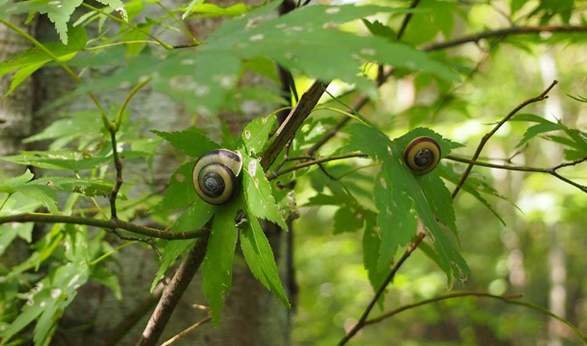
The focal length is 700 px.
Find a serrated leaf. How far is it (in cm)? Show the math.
Pixel: (276, 45)
Edges: (77, 91), (447, 66)
Apparent size = sqrt((447 - 77)**2 + (91 - 66)**2) = 371 px
True size ~ 14.0 cm
Distance = focal length * true size / apparent size = 700 * 14.0 / 371 = 26.4 cm
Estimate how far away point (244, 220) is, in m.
0.362
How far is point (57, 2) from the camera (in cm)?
36.4
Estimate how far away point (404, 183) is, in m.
0.364
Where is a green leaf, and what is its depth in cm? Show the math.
Pixel: (406, 199)
Edges: (375, 128), (449, 283)
Apparent size = sqrt((449 - 375)**2 + (283 - 128)**2) = 172 px
True size ~ 8.8 cm
Distance = focal length * true size / apparent size = 700 * 8.8 / 172 = 35.8 cm
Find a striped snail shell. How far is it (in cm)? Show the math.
Pixel: (217, 176)
Edges: (206, 202), (228, 150)
Apparent size = sqrt((228 - 206)**2 + (202 - 150)**2) = 56 px
True size ~ 2.9 cm
Distance = focal length * true size / apparent size = 700 * 2.9 / 56 = 36.2 cm
